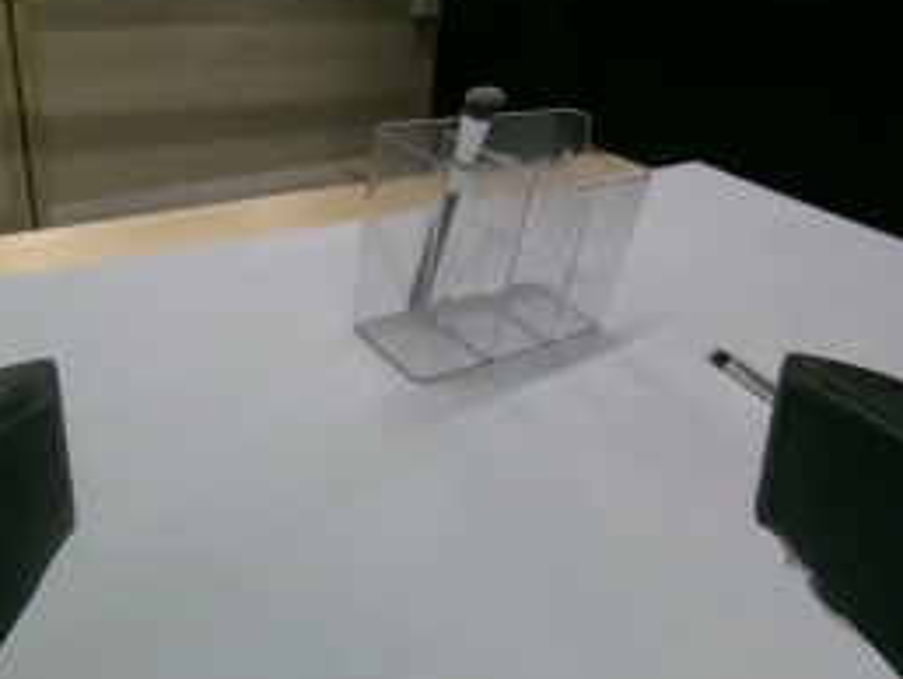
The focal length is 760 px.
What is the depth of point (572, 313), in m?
0.375
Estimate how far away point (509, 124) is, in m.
0.369
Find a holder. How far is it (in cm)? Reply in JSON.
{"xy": [491, 257], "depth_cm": 32.0}
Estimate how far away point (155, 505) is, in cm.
26.3
